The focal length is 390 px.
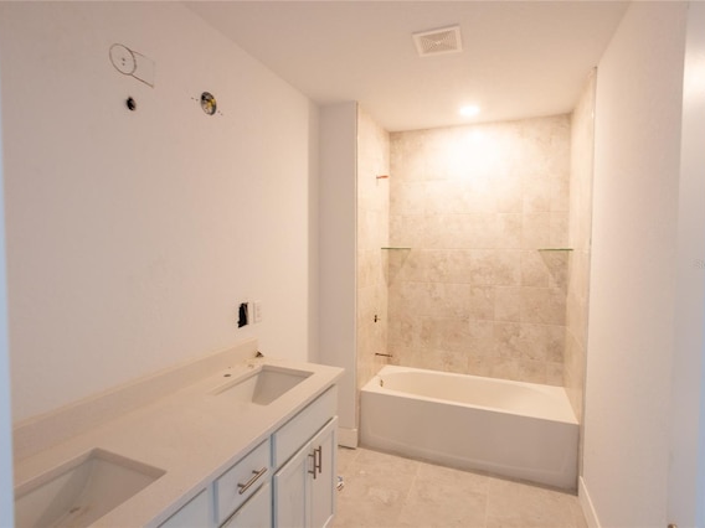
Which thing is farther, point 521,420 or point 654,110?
point 521,420

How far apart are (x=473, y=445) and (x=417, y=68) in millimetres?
2466

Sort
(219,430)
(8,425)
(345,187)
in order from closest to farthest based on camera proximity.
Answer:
(8,425), (219,430), (345,187)

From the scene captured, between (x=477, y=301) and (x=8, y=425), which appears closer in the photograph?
(x=8, y=425)

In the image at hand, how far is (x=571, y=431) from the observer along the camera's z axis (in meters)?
2.52

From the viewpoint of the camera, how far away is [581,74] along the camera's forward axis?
2326mm

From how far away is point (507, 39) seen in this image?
192cm

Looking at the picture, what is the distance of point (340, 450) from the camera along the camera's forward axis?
9.56ft

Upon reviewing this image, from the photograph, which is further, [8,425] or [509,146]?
[509,146]

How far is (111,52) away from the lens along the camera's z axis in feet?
4.39

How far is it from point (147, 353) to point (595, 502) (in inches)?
91.3

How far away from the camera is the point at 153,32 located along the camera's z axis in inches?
59.2

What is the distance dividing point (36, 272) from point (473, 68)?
2.27m

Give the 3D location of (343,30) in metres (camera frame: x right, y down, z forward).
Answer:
(-0.05, -1.10, 1.83)

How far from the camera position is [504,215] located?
3.23 metres

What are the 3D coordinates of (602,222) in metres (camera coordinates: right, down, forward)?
(1.27, -0.21, 2.02)

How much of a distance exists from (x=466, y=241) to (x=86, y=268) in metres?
2.79

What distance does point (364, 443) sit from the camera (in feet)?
9.78

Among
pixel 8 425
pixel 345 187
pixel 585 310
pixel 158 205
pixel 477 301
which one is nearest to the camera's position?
pixel 8 425

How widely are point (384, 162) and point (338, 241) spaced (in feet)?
3.29

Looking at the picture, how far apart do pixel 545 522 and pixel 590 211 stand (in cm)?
176

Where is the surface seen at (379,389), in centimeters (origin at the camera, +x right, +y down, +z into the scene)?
(20, 98, 302)

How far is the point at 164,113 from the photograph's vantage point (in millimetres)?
1563
